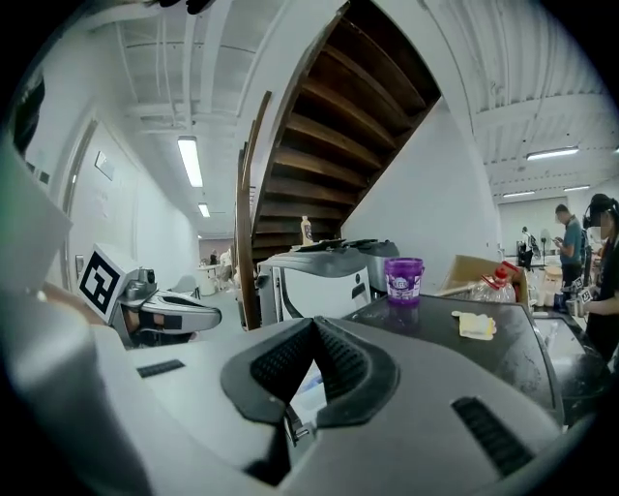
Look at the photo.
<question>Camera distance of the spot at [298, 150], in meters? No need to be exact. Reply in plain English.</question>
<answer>It's about 1.1 m away.</answer>
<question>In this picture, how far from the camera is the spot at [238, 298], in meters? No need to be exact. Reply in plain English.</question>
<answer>The spot at [238, 298] sits about 1.8 m away.</answer>
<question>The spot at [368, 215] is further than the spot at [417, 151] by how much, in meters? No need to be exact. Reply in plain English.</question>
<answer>Around 0.6 m deeper.</answer>
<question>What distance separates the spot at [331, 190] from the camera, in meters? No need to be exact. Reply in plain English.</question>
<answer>Somewhere near 1.6 m.</answer>
